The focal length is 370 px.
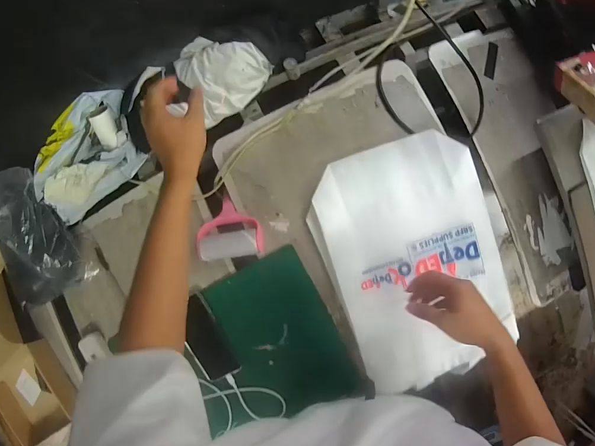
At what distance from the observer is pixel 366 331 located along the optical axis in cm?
60.6

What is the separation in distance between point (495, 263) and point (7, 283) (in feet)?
3.482

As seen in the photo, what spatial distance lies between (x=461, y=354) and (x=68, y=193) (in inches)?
30.65

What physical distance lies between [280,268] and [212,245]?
0.425 feet

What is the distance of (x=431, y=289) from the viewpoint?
471 millimetres

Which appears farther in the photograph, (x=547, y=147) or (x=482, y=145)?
(x=482, y=145)

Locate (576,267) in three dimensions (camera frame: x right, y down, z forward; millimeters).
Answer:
(575, 81, 589)

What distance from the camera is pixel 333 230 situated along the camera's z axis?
614 millimetres

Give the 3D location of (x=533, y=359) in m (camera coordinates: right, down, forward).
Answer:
(0.984, 0.544, 1.212)

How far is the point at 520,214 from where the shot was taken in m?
0.602

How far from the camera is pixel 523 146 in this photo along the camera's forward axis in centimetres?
59.9

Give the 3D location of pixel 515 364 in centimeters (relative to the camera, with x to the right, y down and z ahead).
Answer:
(26.2, 16.3, 35.7)

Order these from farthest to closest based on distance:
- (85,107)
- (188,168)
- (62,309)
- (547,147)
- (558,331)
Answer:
(558,331)
(62,309)
(85,107)
(547,147)
(188,168)

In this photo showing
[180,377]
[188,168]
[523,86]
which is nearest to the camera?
[180,377]

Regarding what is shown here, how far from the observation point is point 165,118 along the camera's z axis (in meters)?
0.419

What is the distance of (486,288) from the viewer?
586mm

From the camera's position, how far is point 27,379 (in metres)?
0.673

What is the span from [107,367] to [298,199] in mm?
418

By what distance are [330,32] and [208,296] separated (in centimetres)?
55.6

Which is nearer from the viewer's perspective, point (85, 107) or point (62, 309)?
point (85, 107)

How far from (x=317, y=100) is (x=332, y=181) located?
0.152 m

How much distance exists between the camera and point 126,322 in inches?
16.06

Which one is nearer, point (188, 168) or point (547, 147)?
point (188, 168)
